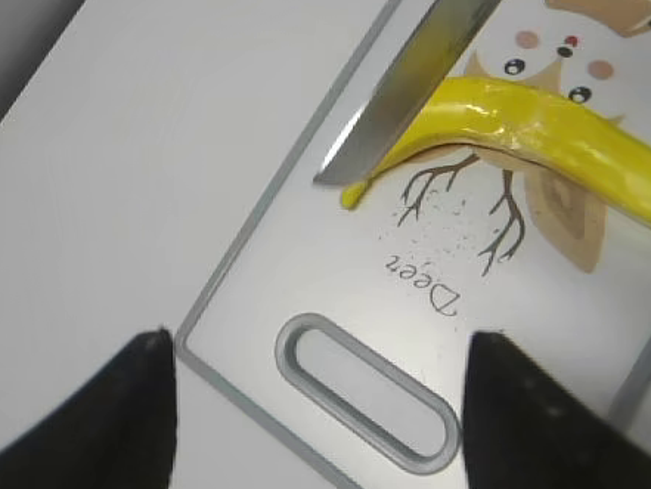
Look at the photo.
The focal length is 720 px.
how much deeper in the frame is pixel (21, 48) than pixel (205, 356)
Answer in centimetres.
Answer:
9.5
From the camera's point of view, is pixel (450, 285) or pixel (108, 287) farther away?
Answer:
pixel (108, 287)
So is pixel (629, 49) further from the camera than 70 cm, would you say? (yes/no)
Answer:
no
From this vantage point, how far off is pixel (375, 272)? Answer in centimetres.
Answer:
40.0
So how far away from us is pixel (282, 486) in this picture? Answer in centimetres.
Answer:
39.7
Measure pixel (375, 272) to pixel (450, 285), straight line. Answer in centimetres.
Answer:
4.1
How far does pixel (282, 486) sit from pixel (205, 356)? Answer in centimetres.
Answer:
8.3
